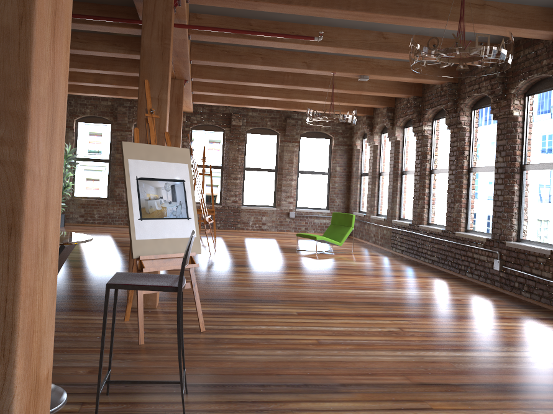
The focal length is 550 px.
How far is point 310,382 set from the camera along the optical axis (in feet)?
11.9

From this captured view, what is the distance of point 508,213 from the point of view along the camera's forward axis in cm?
749

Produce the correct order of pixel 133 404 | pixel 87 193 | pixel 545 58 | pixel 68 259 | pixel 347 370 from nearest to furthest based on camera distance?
1. pixel 133 404
2. pixel 347 370
3. pixel 545 58
4. pixel 68 259
5. pixel 87 193

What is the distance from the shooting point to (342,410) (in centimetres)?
320

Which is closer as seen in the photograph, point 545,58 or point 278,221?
point 545,58

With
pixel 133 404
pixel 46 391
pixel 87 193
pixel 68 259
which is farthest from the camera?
pixel 87 193

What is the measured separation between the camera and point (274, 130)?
48.6ft

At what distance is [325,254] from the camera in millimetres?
10661

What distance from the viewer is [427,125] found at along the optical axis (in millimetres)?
10280

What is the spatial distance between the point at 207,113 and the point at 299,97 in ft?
12.5

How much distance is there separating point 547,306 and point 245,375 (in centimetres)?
441

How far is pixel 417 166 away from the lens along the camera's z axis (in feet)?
34.6

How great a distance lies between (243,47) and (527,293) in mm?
5302

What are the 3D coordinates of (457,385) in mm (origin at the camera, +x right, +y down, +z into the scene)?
(1204, 1192, 3714)

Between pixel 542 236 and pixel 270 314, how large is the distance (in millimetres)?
3771

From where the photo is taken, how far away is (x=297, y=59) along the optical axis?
8513 millimetres

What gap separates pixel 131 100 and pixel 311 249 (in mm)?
6405

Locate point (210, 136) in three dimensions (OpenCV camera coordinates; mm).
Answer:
(-1768, -1912, 14796)

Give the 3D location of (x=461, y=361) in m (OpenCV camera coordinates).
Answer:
(1.42, 1.18, 4.26)

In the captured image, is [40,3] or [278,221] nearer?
[40,3]

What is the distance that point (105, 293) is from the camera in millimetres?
2860

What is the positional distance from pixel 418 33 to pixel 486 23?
2.00 meters

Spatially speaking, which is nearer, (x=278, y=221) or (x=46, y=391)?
(x=46, y=391)
